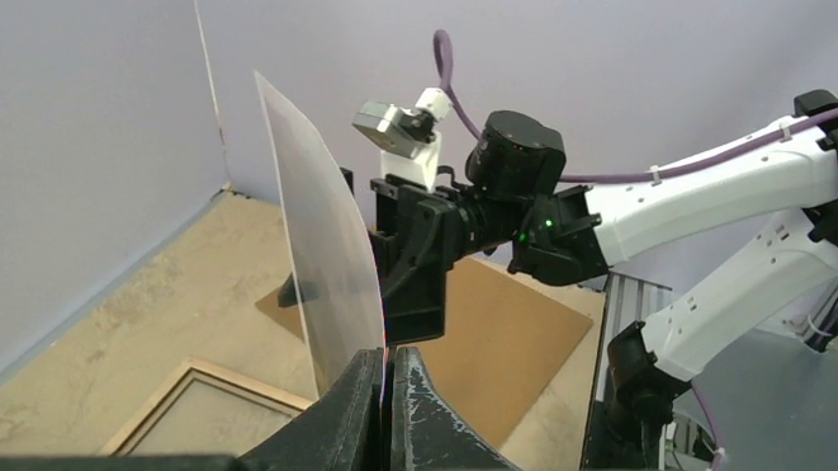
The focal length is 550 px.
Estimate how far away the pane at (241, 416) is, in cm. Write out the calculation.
Physical span ≈ 15.0 cm
Edge pixels: (161, 417), (286, 416)
Span in the image = sqrt((286 - 161)^2 + (417 - 416)^2) = 125 px
Depth = focal length * physical span / span in the image = 550 * 15.0 / 125 = 66.0 cm
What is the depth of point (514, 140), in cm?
41.8
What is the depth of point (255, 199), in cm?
101.9
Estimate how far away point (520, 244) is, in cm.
46.8
